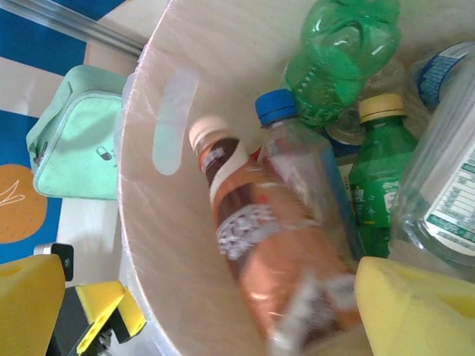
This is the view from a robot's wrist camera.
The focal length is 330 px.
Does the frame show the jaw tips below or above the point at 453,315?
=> above
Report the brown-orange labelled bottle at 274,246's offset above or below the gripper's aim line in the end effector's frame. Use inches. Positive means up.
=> -1.7
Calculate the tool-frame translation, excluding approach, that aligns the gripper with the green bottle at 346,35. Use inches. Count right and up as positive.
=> 3.5, 1.8
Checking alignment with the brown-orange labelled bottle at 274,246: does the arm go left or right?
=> right
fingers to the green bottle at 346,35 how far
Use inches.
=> 7.3
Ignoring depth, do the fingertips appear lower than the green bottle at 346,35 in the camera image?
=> yes
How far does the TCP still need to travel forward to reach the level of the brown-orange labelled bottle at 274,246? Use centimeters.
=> 5.8
